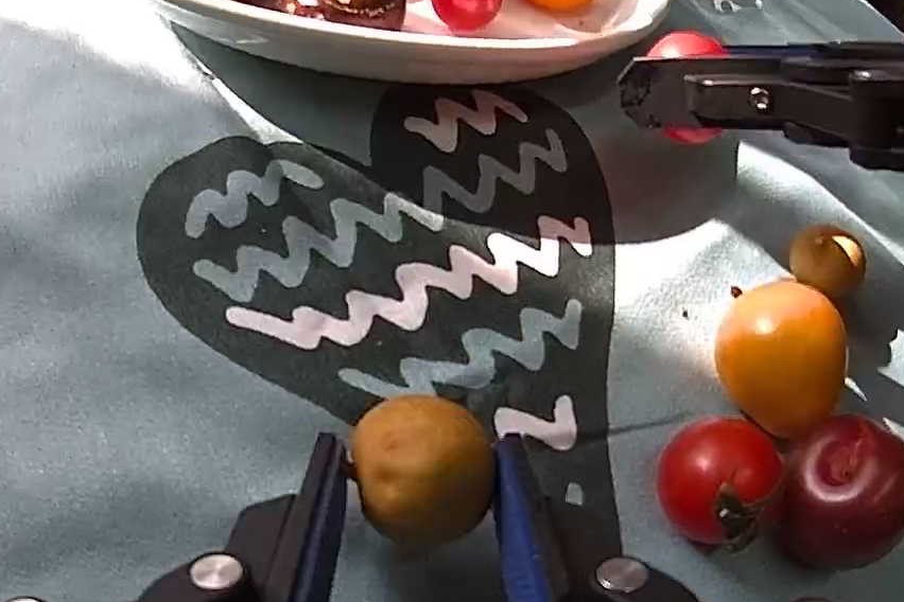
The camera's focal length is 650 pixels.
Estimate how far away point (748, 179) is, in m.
0.22
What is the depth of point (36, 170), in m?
0.17
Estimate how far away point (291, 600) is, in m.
0.07
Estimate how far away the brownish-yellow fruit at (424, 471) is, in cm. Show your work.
Real span ~ 2.8 cm
Edge pixels: (410, 395), (438, 543)
Span in the image = sqrt((438 - 410)**2 + (543 - 395)**2) = 151 px
Distance = focal length * real span / span in the image = 650 * 2.8 / 151 = 12.1 cm
